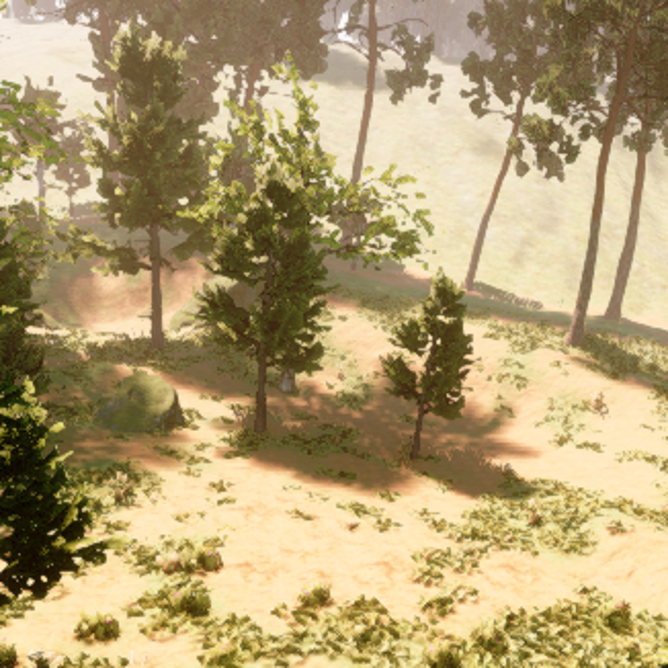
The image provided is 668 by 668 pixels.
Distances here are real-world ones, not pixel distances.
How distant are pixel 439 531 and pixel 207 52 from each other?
42124 millimetres

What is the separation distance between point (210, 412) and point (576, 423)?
14.5m

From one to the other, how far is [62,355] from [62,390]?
5.15 m

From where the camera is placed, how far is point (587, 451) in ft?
74.9

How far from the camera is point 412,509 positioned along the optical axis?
17.4 meters

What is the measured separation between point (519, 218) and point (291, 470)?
49.8 m

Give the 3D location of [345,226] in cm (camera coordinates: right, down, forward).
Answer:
(105, -683, 4619)

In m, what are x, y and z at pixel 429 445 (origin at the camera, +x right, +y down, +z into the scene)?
(3.58, 4.21, 23.79)

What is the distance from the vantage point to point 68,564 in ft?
27.7

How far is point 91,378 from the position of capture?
86.4 ft

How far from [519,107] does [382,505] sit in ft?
115

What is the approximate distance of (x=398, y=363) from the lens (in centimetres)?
2145

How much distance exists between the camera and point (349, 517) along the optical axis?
1655 centimetres

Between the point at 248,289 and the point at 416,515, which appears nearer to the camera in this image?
the point at 416,515

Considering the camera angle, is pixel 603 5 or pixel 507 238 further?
pixel 507 238

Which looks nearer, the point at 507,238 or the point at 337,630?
the point at 337,630

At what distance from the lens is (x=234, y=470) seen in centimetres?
1937

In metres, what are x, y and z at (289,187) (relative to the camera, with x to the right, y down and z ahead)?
(-1.18, -4.25, 21.43)

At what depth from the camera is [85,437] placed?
21082 mm

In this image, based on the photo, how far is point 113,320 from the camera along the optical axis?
3996cm

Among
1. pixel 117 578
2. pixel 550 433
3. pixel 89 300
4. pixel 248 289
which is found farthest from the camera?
pixel 89 300

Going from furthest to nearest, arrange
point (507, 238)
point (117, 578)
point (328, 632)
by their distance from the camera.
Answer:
point (507, 238)
point (117, 578)
point (328, 632)

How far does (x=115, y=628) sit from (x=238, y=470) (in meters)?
8.53
